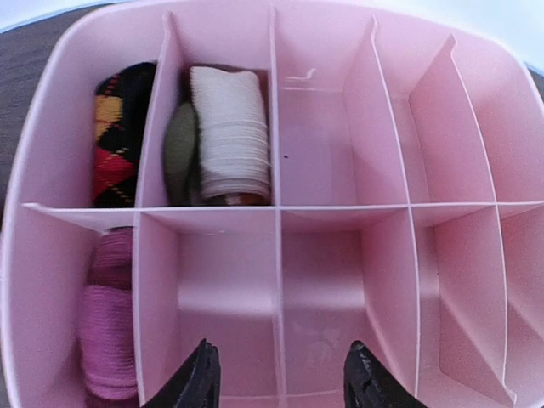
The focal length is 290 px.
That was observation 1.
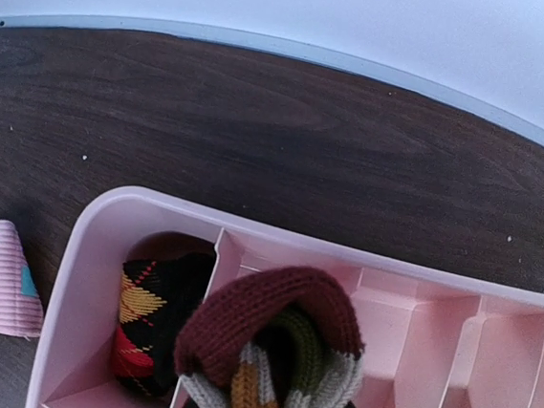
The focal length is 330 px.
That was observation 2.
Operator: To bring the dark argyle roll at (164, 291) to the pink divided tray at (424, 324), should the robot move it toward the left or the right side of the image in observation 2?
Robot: Right.
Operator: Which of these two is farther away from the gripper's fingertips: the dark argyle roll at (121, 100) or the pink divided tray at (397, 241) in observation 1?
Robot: The dark argyle roll.
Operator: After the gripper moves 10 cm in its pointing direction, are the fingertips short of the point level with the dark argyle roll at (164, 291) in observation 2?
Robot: No.
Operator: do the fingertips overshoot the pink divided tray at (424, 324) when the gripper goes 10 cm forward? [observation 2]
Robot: Yes.
